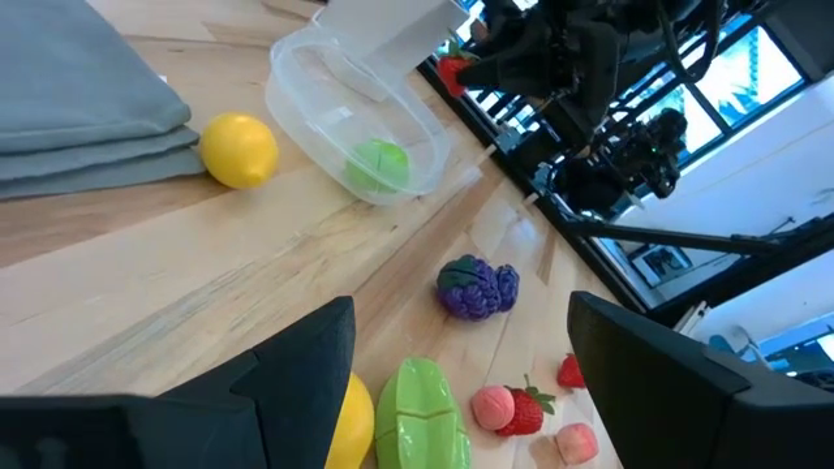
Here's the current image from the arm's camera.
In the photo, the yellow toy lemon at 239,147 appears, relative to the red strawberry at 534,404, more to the left.
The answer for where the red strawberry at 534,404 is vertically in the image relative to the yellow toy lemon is down.
